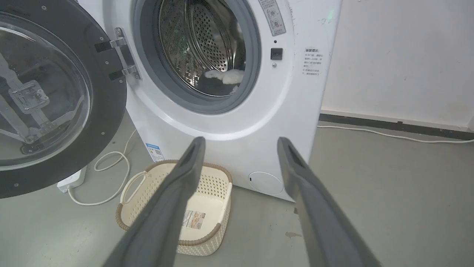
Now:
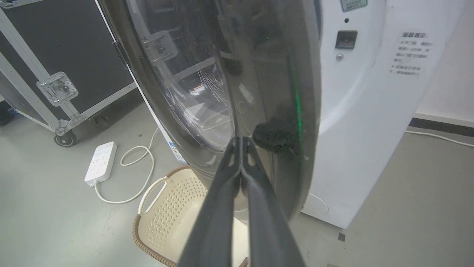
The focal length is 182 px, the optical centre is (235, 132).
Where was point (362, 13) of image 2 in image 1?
[284, 37]
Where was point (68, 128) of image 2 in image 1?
[38, 136]
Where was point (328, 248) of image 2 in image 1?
[287, 220]
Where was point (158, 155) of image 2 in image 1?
[133, 160]
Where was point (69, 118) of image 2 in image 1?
[39, 126]
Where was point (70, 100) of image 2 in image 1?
[41, 108]
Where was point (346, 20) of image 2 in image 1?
[275, 41]
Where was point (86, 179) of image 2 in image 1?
[59, 185]
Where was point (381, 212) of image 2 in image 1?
[327, 189]
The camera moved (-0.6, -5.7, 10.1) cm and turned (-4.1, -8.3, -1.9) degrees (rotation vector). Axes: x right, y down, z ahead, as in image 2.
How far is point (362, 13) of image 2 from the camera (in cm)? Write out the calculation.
Same point in image 1: (284, 37)
Lens distortion: too large to triangulate
Estimated depth: about 20.3 cm
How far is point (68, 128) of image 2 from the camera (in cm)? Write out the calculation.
Same point in image 1: (38, 136)
Lens distortion: too large to triangulate
Estimated depth: about 88.4 cm
